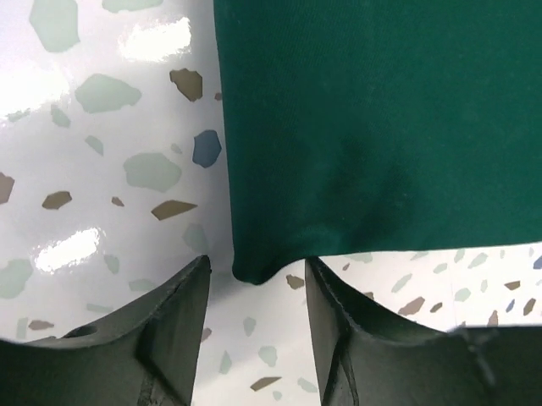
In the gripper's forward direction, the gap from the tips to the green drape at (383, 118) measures 42 millimetres.
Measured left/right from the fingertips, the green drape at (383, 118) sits 54 millimetres right.
